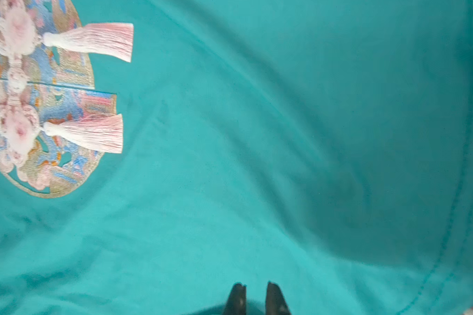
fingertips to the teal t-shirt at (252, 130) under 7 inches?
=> Yep
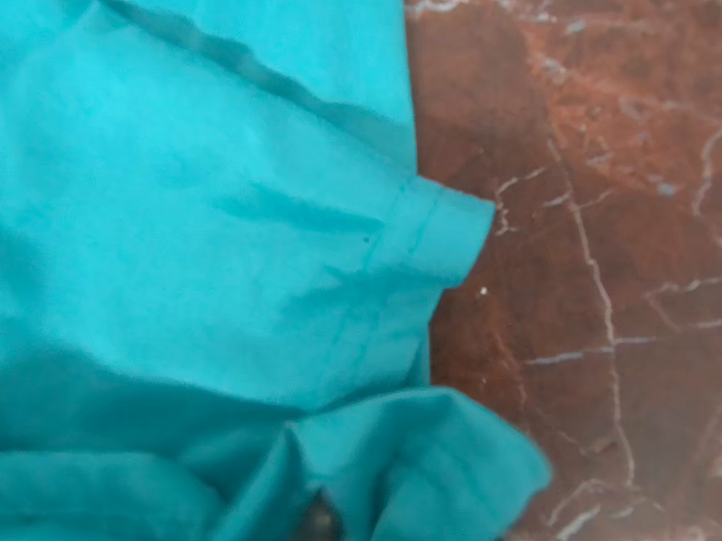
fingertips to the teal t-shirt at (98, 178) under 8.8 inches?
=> Yep
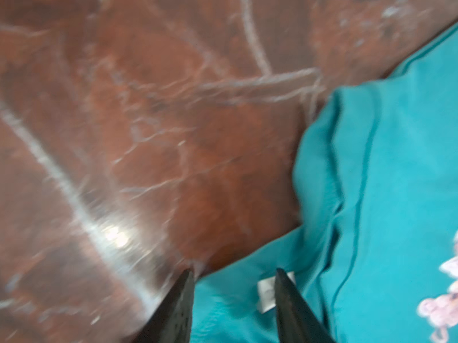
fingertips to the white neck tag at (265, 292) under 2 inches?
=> Yep
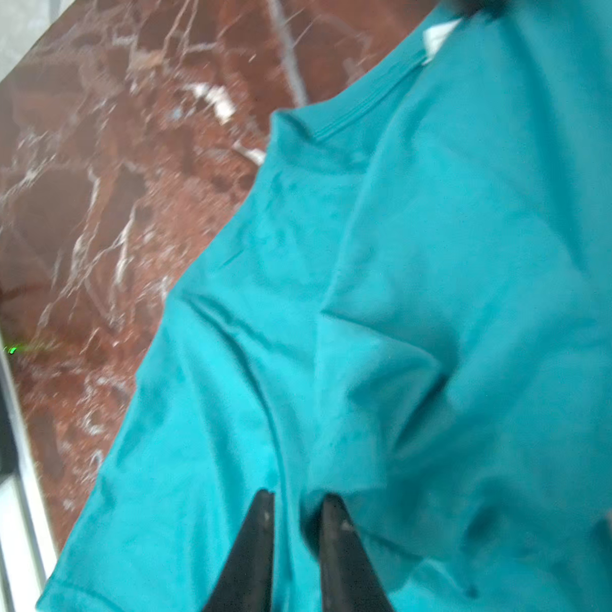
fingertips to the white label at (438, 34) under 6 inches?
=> Nope
